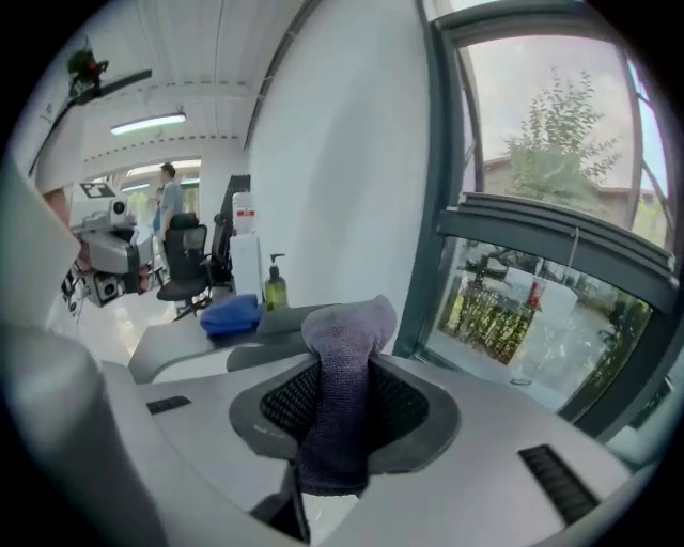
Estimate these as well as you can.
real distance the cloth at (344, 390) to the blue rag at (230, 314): 40.3 cm.
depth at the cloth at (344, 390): 9.0 cm.
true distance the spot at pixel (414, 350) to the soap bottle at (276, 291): 64.9 cm.
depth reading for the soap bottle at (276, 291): 41.2 cm.
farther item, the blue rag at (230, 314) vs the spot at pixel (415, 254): The spot at pixel (415, 254).
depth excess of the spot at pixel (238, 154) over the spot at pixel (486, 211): 212.8 cm.
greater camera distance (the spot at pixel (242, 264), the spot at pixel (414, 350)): The spot at pixel (242, 264).
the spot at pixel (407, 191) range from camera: 38.0 cm.
